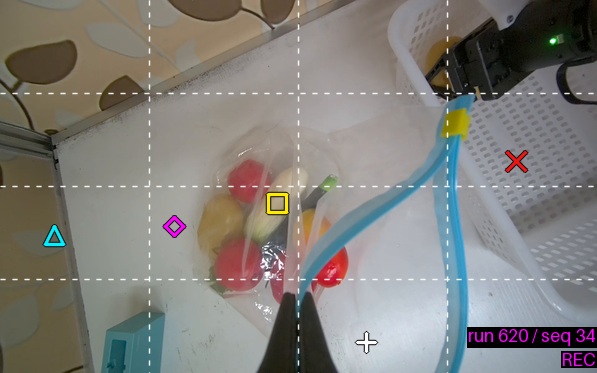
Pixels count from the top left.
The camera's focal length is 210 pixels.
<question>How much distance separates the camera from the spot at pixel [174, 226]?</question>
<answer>13.9 inches</answer>
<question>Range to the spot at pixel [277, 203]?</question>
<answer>11.0 inches</answer>
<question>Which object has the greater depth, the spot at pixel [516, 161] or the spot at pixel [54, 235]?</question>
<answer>the spot at pixel [54, 235]</answer>
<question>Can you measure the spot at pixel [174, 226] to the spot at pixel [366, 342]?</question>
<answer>13.6 inches</answer>
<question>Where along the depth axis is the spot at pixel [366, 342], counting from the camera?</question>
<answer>11.7 inches</answer>
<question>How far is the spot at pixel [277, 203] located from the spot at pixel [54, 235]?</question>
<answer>18.8 inches</answer>
